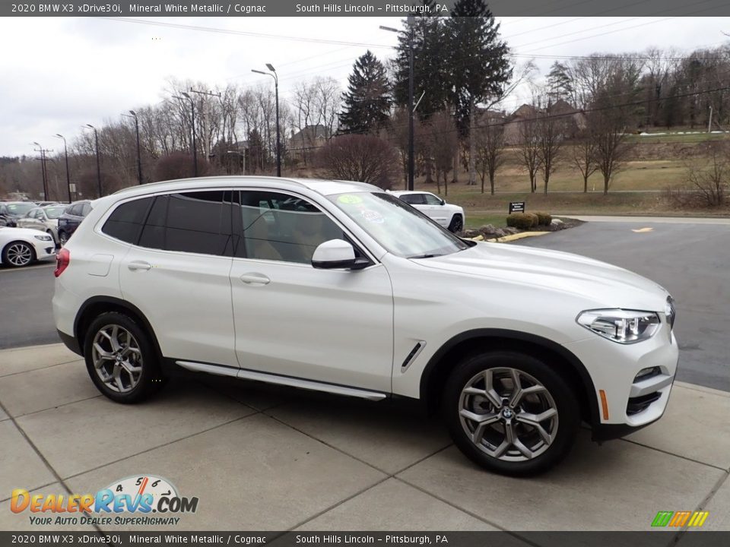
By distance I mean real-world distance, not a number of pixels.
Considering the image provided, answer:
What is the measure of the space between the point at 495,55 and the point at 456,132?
10.6 metres

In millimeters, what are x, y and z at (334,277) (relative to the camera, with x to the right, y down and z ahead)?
(-199, 27, 3541)

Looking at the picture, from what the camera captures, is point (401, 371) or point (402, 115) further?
point (402, 115)

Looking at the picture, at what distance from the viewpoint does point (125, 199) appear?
15.1 ft

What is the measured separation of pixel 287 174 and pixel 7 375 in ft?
201

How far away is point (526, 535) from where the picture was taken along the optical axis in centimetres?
271

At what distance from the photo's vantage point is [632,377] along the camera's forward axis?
293 cm

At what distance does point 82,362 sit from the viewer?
223 inches

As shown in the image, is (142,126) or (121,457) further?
(142,126)

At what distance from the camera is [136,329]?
14.1ft

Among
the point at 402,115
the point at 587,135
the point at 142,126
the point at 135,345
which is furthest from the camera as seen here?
the point at 142,126

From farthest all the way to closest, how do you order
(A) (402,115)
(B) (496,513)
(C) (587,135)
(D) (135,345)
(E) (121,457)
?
(A) (402,115)
(C) (587,135)
(D) (135,345)
(E) (121,457)
(B) (496,513)

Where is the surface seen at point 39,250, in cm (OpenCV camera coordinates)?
(-838, -60, 1412)

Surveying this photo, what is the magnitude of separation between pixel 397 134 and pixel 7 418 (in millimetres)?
51848

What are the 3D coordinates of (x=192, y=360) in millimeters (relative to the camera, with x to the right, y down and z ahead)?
(-1298, 656, 4125)

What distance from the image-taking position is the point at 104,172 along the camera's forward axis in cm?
7444

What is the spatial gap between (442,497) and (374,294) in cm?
123

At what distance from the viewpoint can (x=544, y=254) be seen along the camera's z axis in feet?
13.6

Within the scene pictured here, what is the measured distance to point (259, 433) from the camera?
3.89 meters

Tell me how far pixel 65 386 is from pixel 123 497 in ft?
7.51

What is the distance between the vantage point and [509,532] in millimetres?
2730

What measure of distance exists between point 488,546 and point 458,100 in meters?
63.9
